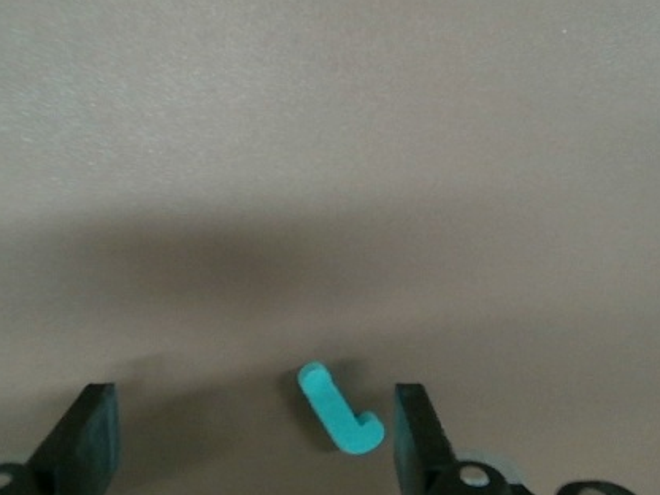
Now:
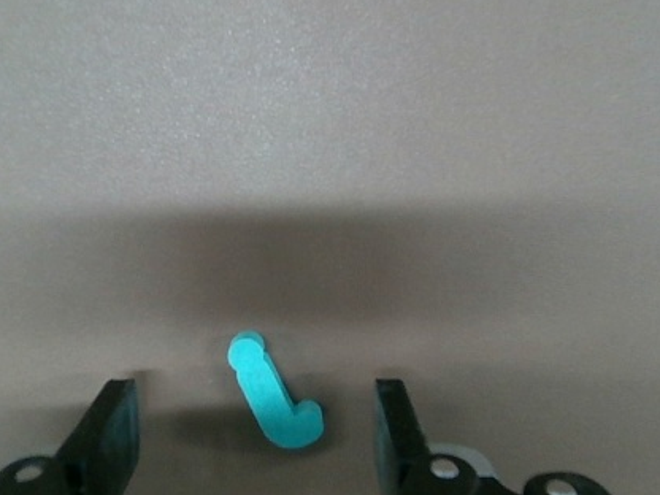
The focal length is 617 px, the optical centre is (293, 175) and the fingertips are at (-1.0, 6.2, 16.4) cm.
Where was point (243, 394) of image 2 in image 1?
[313, 411]
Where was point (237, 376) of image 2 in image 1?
[306, 396]
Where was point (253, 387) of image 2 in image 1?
[322, 405]
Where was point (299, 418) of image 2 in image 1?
[363, 428]
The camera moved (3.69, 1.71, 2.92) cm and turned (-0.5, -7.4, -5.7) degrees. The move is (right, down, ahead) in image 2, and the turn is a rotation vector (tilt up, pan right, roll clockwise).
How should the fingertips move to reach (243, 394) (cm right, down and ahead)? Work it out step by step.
Same point in image 1: (313, 411)
Lens distortion: small
With the camera's turn undone = (313, 411) rotated by (0.5, 7.4, 5.7) degrees = (370, 412)
Shift in x = 370 - 243 = 127 px
Pixels from centre = 370 - 293 = 77 px
Depth = (focal length * move right - pixels from centre * move ahead) / shift = (617 * 3.69 - 77 * 2.92) / 127 = (2276.73 - 224.84) / 127 = 2051.89 / 127 = 16.2 cm
Right of the camera = (x - centre x) * depth / focal length = (243 - 293) * 16.2 / 617 = -1.3 cm
Down from the camera = (y - centre y) * depth / focal length = (394 - 175) * 16.2 / 617 = 5.8 cm
From the fingertips = (right, down, depth) - fingertips = (-1.3, 5.8, 16.2) - (-1.0, 6.2, 16.4) = (-0.3, -0.4, -0.2) cm
Would closing now pinch that exact spot? yes
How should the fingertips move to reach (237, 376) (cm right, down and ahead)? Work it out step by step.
Same point in image 1: (306, 396)
Lens distortion: small
With the camera's turn undone = (306, 396) rotated by (0.5, 7.4, 5.7) degrees = (364, 396)
Shift in x = 364 - 237 = 127 px
Pixels from centre = 364 - 293 = 71 px
Depth = (focal length * move right - pixels from centre * move ahead) / shift = (617 * 3.69 - 71 * 2.92) / 127 = (2276.73 - 207.32) / 127 = 2069.41 / 127 = 16.3 cm
Right of the camera = (x - centre x) * depth / focal length = (237 - 293) * 16.3 / 617 = -1.5 cm
Down from the camera = (y - centre y) * depth / focal length = (376 - 175) * 16.3 / 617 = 5.3 cm
From the fingertips = (right, down, depth) - fingertips = (-1.5, 5.3, 16.3) - (-1.0, 6.2, 16.4) = (-0.5, -0.9, -0.1) cm
Would closing now pinch that exact spot? yes
